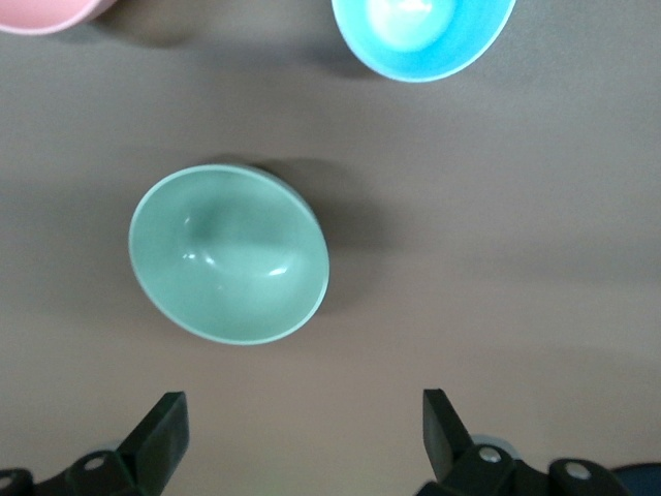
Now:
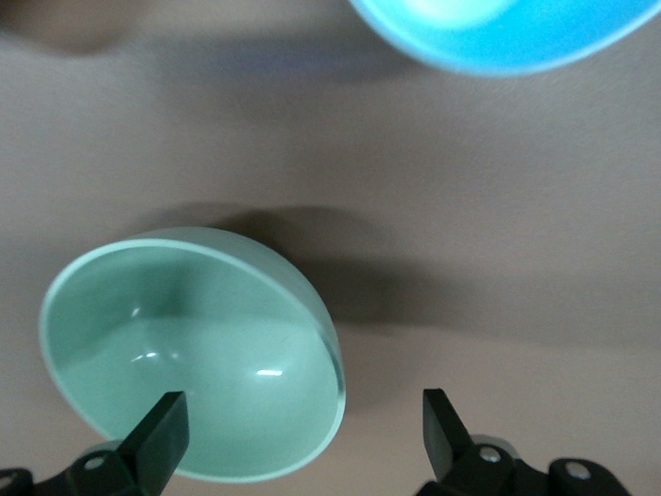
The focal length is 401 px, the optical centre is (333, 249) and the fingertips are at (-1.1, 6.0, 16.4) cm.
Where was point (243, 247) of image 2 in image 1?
[267, 175]
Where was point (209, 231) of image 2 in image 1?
[244, 165]
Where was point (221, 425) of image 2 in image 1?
[243, 307]
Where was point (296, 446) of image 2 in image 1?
[293, 315]
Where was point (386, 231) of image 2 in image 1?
[358, 178]
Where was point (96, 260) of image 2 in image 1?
[169, 183]
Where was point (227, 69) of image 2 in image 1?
[260, 64]
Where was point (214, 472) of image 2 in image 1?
[236, 338]
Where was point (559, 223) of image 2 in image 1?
[466, 176]
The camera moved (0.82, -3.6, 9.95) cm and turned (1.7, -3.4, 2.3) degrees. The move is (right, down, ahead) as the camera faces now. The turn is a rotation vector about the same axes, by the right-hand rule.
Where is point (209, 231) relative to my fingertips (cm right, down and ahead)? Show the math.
In image 1: (244, 165)
Lens distortion: small
Without the rotation = (244, 165) rotated by (-1.7, 3.4, -2.3) degrees = (266, 181)
Shift in x = 266 - 209 = 57 px
Pixels from centre = 266 - 333 = -67 px
Depth = (focal length · move right - pixels from centre · move ahead) / shift = (401 · 0.82 - (-67) · 9.95) / 57 = (328.82 - (-666.65)) / 57 = 995.47 / 57 = 17.5 cm
Right of the camera = (x - centre x) · depth / focal length = (209 - 333) · 17.5 / 401 = -5.4 cm
Down from the camera = (y - centre y) · depth / focal length = (231 - 249) · 17.5 / 401 = -0.8 cm
Offset = (right, down, depth) - fingertips = (-5.4, -0.8, 17.5) - (-1.1, 6.0, 16.4) = (-4.3, -6.8, 1.1) cm
Is that point where the fingertips would close? no
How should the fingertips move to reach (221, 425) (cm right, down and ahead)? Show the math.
In image 1: (243, 307)
Lens distortion: small
Without the rotation = (243, 307) rotated by (-1.7, 3.4, -2.3) degrees = (270, 322)
Shift in y = 322 - 425 = -103 px
Pixels from centre = 322 - 249 = 73 px
Depth = (focal length · move down - pixels from centre · move ahead) / shift = (401 · (-3.6) - 73 · 9.95) / (-103) = (-1443.6 - 726.35) / (-103) = -2169.95 / (-103) = 21.1 cm
Right of the camera = (x - centre x) · depth / focal length = (221 - 333) · 21.1 / 401 = -5.9 cm
Down from the camera = (y - centre y) · depth / focal length = (425 - 249) · 21.1 / 401 = 9.3 cm
Offset = (right, down, depth) - fingertips = (-5.9, 9.3, 21.1) - (-1.1, 6.0, 16.4) = (-4.8, 3.3, 4.7) cm
Is that point where the fingertips would close? no
